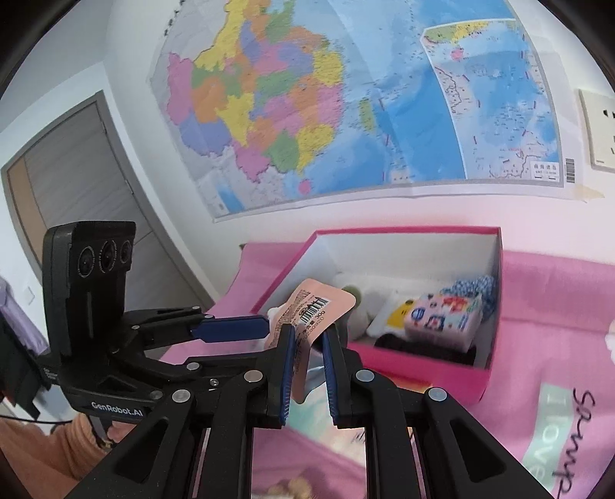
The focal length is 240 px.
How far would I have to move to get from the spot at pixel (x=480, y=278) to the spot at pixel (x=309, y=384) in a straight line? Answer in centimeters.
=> 26.2
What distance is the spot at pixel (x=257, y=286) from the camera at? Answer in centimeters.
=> 54.8
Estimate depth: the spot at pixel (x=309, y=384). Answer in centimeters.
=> 11.7
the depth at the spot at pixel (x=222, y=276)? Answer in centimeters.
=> 116.4
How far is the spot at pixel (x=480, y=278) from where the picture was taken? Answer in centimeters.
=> 24.8
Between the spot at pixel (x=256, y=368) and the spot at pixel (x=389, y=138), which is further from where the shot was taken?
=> spot at pixel (x=389, y=138)
